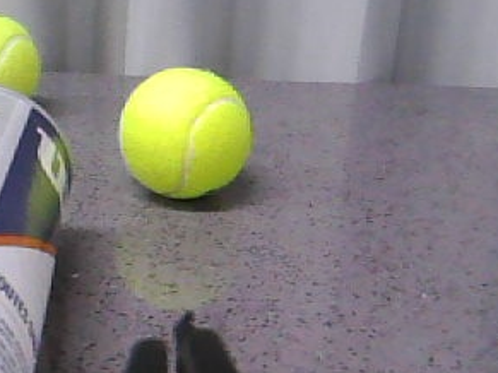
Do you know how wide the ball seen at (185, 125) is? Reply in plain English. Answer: The true width of the ball seen at (185, 125) is 2.6 inches.
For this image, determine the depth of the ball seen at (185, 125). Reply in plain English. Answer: The camera sees the ball seen at (185, 125) at a depth of 15.8 inches.
